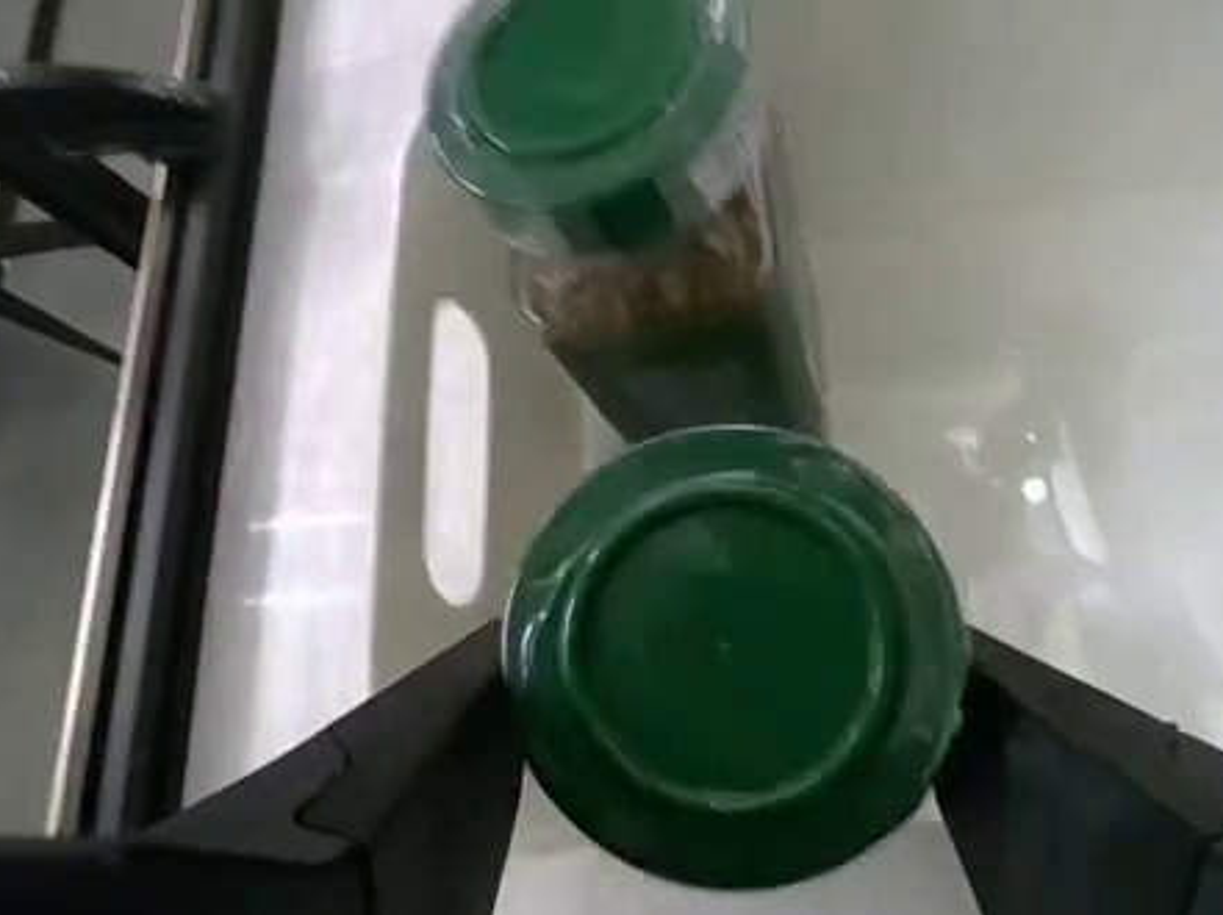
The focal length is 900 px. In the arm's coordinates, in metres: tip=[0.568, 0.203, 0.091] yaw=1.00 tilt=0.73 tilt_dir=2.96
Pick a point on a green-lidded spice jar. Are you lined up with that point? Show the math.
Green-lidded spice jar: pixel (733, 652)
Where the gripper would land if lowered vertically: (733, 663)
Error right in the picture ≈ 0.008 m
Error up in the picture ≈ -0.003 m
Picture right, in the arm's axes = (cos(yaw), sin(yaw)) = (cos(1.00), sin(1.00)) = (0.540, 0.841)
Picture up, in the arm's axes = (-sin(yaw), cos(yaw)) = (-0.841, 0.540)
Move = error right × picture right + error up × picture up = 0.008 × (0.540, 0.841) + (-0.003) × (-0.841, 0.540) = (0.007, 0.005) m
Goal = tip + move = (0.568, 0.203) + (0.007, 0.005) = (0.575, 0.208) m
Distance to move = √(0.007² + 0.005²) = 0.009 m
Lined up (within 0.02 m)? 0.009 < 0.02, so yes
